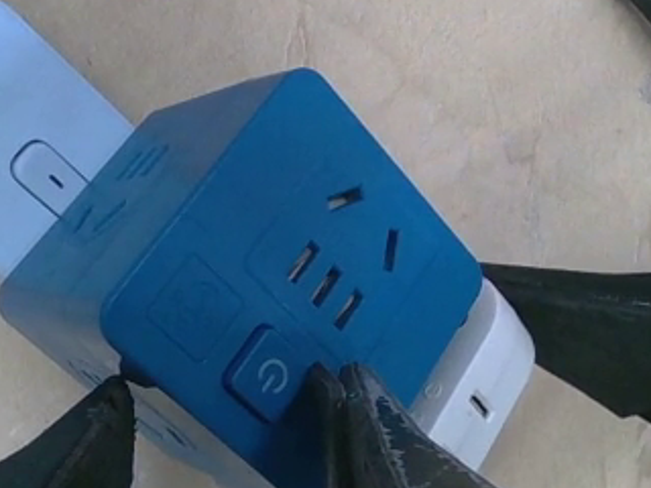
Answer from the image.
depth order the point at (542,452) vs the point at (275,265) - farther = point at (542,452)
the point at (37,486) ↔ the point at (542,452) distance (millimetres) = 241
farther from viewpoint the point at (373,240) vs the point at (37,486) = point at (373,240)
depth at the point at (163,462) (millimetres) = 232
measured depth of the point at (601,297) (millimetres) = 176
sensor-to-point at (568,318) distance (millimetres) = 182
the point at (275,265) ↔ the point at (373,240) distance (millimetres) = 21
